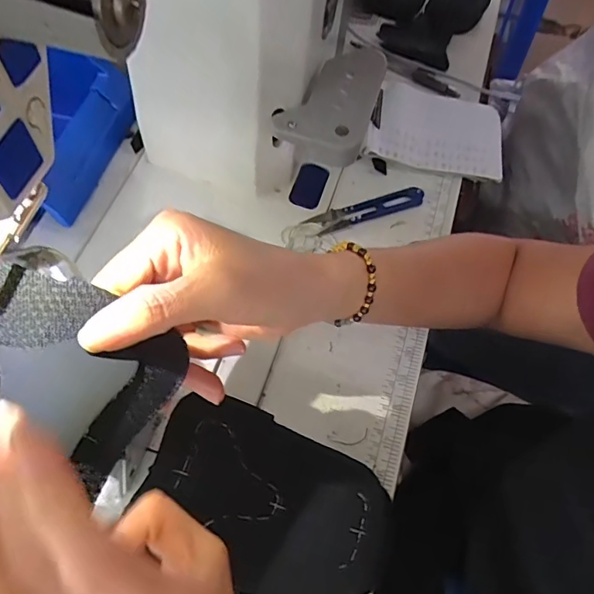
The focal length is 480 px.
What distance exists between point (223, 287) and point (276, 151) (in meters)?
0.26

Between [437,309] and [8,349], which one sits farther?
[437,309]

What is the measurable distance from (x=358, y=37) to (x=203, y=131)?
10.82 inches

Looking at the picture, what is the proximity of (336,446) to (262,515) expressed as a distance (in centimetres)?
9.8

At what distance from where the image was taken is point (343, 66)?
406 millimetres

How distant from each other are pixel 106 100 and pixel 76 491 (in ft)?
1.38

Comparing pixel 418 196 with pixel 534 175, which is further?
pixel 534 175

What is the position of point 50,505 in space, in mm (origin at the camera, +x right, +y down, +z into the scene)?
(-67, 57, 131)

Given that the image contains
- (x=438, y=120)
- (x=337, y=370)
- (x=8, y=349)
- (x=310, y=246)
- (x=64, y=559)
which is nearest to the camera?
(x=64, y=559)

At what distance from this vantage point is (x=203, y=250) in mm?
215

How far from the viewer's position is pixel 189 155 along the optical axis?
428mm

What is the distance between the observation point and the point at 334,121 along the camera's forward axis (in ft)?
1.25

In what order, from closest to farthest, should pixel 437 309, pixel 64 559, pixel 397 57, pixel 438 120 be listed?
pixel 64 559 → pixel 437 309 → pixel 438 120 → pixel 397 57

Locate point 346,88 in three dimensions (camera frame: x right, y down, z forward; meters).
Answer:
(0.041, -0.167, 0.395)

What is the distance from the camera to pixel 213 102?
14.81 inches

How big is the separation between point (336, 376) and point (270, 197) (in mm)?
186

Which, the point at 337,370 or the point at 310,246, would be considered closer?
the point at 337,370

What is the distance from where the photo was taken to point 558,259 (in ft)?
1.11

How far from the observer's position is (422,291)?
1.029ft

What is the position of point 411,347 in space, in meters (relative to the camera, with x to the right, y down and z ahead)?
(0.096, 0.042, 0.387)

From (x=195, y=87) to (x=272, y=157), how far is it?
0.284 ft

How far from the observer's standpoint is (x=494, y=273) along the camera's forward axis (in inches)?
13.27

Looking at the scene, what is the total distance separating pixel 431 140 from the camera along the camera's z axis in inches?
19.24
